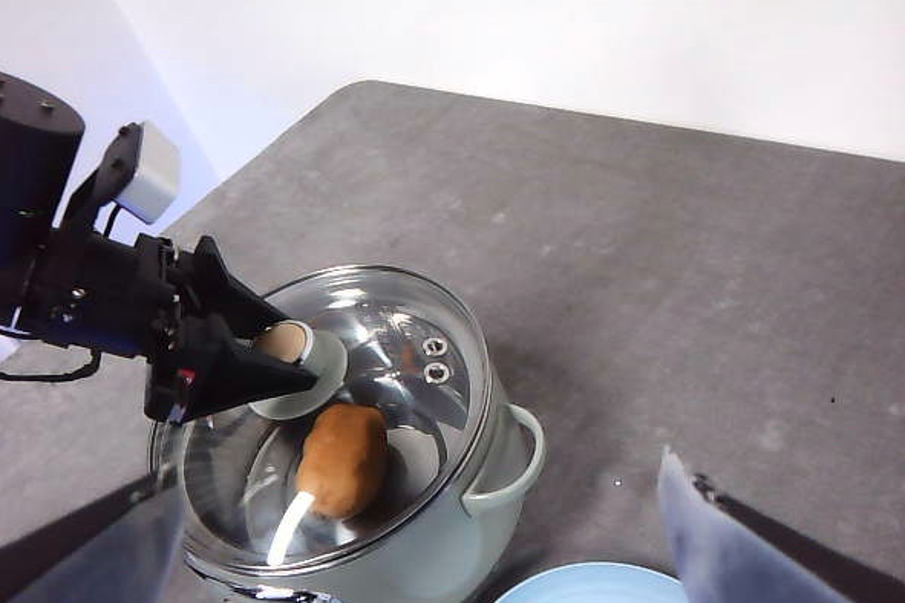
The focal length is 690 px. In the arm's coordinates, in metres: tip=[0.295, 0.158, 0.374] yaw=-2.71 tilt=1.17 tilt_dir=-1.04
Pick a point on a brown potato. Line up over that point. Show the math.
Brown potato: pixel (340, 458)
Spot straight below the gripper: below the image
Error right in the image ≈ -0.115 m
Error up in the image ≈ 0.207 m
Image right, in the arm's axes = (cos(yaw), sin(yaw)) = (cos(-2.71), sin(-2.71)) = (-0.908, -0.418)
Image up, in the arm's axes = (-sin(yaw), cos(yaw)) = (0.418, -0.908)
Move = error right × image right + error up × image up = -0.115 × (-0.908, -0.418) + 0.207 × (0.418, -0.908) = (0.191, -0.140) m
Goal = tip + move = (0.295, 0.158) + (0.191, -0.140) = (0.486, 0.018) m
Distance to move = √(0.191² + (-0.140)²) = 0.237 m
Lined up before the move (within 0.02 m)? 0.237 ≥ 0.02, so no
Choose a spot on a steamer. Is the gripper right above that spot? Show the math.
Steamer: pixel (385, 591)
Spot straight below the gripper: below the image
Error right in the image ≈ -0.083 m
Error up in the image ≈ 0.118 m
Image right, in the arm's axes = (cos(yaw), sin(yaw)) = (cos(-2.71), sin(-2.71)) = (-0.908, -0.418)
Image up, in the arm's axes = (-sin(yaw), cos(yaw)) = (0.418, -0.908)
Move = error right × image right + error up × image up = -0.083 × (-0.908, -0.418) + 0.118 × (0.418, -0.908) = (0.125, -0.072) m
Goal = tip + move = (0.295, 0.158) + (0.125, -0.072) = (0.420, 0.086) m
Distance to move = √(0.125² + (-0.072)²) = 0.144 m
Lined up (within 0.02 m)? 0.144 ≥ 0.02, so no
